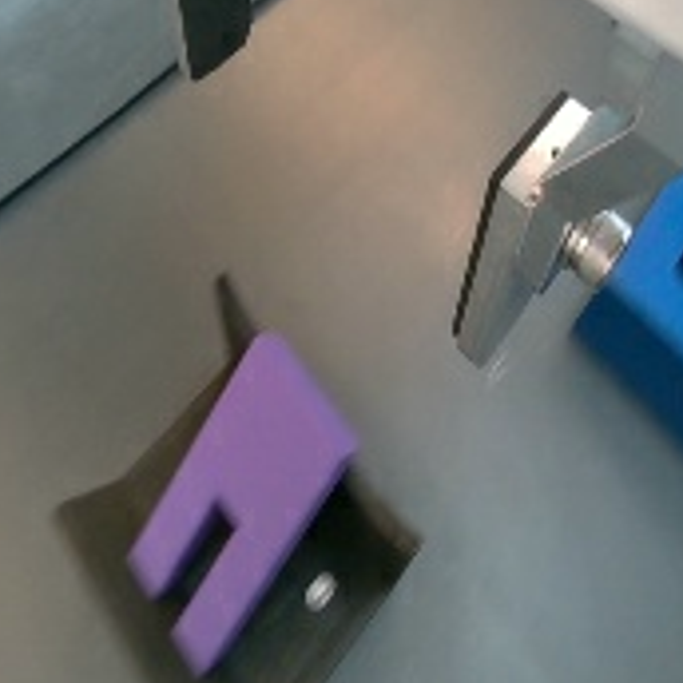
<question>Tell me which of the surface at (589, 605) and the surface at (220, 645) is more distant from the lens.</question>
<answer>surface at (589, 605)</answer>
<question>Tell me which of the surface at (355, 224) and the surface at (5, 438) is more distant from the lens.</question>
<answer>surface at (355, 224)</answer>
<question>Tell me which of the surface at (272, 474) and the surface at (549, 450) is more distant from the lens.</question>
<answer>surface at (549, 450)</answer>
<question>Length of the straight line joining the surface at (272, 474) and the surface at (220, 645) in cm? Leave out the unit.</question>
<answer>6.1</answer>
